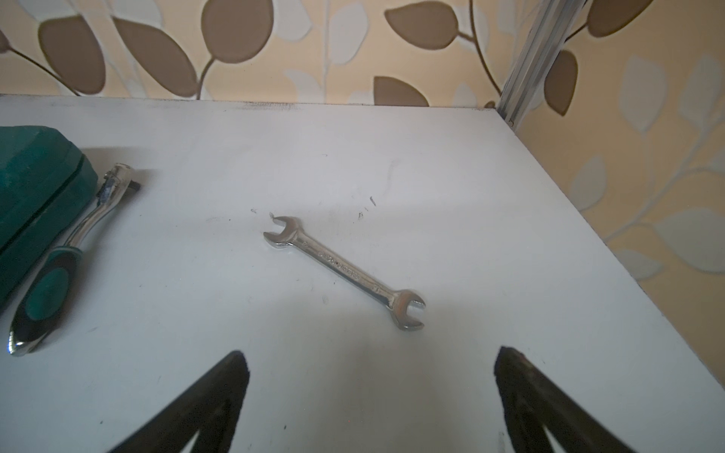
From this vantage point, how far off is the spot at column 664, row 199? Reply in plain English. The distance between the lens and the spot at column 664, row 199 is 237mm.
Depth of the spot at column 102, row 155 from the viewer? Reply in plain English. The estimated depth of the spot at column 102, row 155 from the camera is 277mm.
what depth is the spot at column 113, row 90 at
Reply in plain English. Looking through the camera, the spot at column 113, row 90 is about 370mm away.
